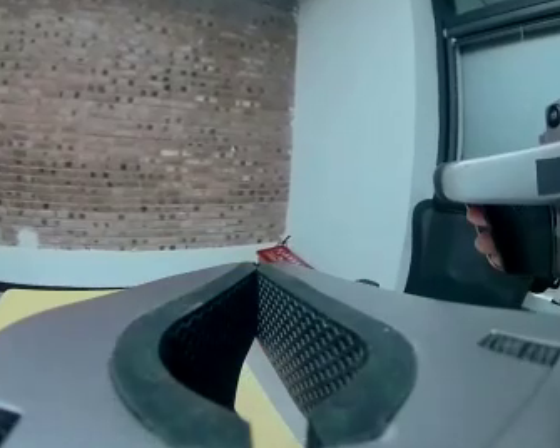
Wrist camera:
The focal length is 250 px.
Compare the spot at pixel (149,67) with the spot at pixel (480,109): which one is closer to the camera?
The spot at pixel (480,109).
Compare the spot at pixel (283,183) with the spot at pixel (353,19): which one is closer to the camera?
The spot at pixel (353,19).
Compare the spot at pixel (423,234) with the spot at pixel (258,213): which one is closer to the camera?
The spot at pixel (423,234).
What depth would a depth sensor at the camera report for the spot at pixel (475,91)?
1.06 m.
